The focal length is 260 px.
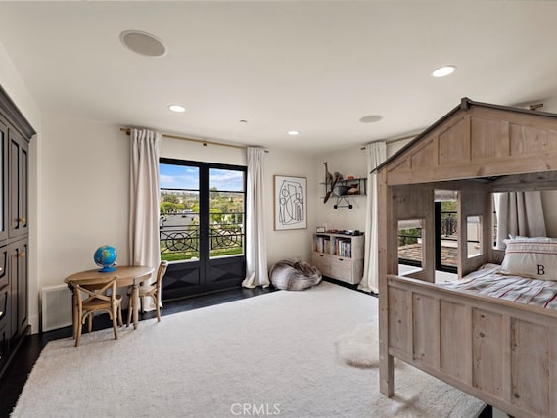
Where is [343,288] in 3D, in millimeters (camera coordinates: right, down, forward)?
(1131, 1378, 4558)

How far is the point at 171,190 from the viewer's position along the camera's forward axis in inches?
166

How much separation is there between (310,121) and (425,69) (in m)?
1.57

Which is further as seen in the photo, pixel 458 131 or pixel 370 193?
pixel 370 193

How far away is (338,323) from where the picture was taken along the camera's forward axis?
3164 mm

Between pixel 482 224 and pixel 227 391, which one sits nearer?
pixel 227 391

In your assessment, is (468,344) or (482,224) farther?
(482,224)

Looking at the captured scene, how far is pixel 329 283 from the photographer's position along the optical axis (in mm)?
4879

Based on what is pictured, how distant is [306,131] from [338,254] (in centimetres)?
234

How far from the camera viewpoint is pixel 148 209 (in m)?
3.82

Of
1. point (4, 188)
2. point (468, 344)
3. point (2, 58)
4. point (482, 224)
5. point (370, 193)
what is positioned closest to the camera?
point (468, 344)

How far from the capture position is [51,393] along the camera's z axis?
80.7 inches

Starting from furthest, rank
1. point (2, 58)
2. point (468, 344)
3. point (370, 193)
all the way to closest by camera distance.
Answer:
point (370, 193) → point (2, 58) → point (468, 344)

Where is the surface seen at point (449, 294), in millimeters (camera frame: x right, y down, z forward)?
(1082, 537, 1635)

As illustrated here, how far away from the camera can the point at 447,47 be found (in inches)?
72.6

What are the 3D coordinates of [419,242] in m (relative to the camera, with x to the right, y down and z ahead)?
(2.29, 0.54, 4.22)

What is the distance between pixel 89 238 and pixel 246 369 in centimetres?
273

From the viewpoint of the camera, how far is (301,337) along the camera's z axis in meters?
2.86

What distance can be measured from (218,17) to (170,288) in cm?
375

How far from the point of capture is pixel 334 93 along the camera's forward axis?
103 inches

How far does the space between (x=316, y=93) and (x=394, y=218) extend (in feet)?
4.84

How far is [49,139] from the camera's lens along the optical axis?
130 inches

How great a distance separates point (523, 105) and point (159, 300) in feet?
16.0
